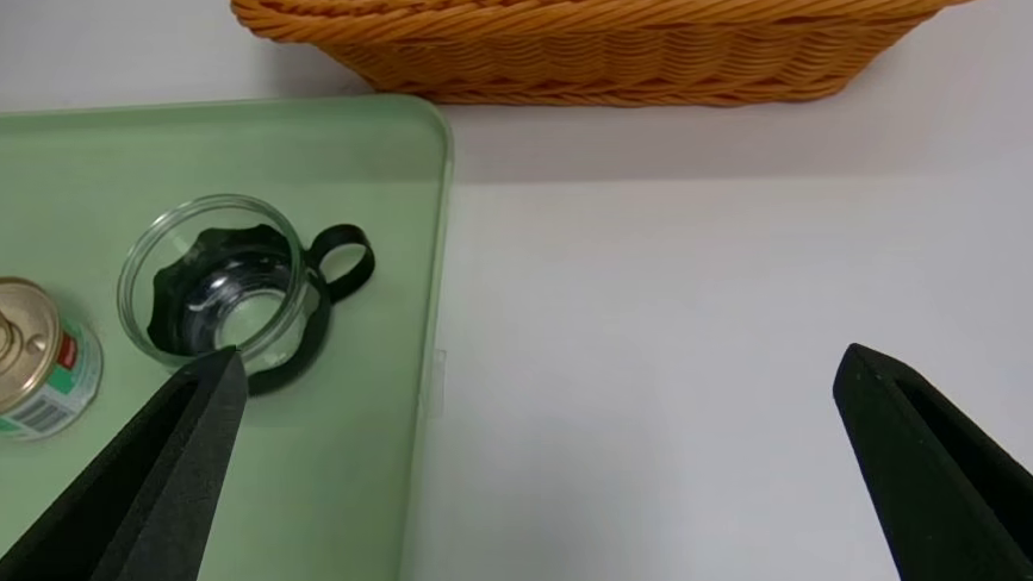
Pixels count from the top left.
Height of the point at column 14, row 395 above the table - 1.4 inches
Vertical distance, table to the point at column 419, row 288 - 0.0 inches
